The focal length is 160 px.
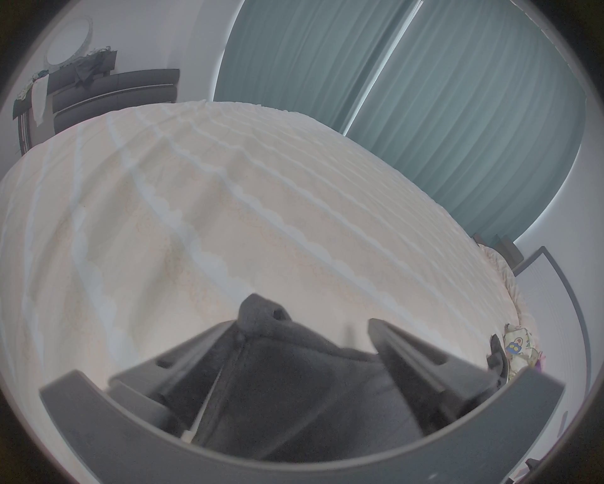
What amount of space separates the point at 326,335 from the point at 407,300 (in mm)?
115

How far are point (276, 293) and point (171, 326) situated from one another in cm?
7.0

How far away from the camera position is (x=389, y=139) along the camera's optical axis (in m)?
0.990

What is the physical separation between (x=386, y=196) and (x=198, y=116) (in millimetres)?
488

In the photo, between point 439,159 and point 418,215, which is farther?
point 439,159

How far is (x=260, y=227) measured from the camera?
0.473ft

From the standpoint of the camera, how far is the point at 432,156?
35.44 inches

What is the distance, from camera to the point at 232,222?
0.443ft

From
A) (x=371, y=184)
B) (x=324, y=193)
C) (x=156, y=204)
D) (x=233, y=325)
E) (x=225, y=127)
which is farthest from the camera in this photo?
(x=371, y=184)

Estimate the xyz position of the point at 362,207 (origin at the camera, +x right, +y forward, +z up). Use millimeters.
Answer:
(101, 258, 57)

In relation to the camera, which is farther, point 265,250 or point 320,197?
point 320,197

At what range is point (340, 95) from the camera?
0.952m

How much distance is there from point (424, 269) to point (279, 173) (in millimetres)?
265

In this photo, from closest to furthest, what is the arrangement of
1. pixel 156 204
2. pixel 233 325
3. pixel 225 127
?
1. pixel 233 325
2. pixel 156 204
3. pixel 225 127

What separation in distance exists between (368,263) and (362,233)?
5.1 centimetres

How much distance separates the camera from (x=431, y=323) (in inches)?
5.84

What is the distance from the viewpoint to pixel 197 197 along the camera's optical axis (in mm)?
135

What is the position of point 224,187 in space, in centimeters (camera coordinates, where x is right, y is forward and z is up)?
(-8.2, 15.8, 5.7)

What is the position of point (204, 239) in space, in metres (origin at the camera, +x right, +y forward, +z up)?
(-0.074, 0.114, 0.002)

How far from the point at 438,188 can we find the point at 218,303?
1.494m

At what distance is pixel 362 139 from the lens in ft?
3.543

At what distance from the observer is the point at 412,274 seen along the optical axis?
7.63 inches

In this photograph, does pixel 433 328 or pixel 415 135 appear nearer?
pixel 433 328
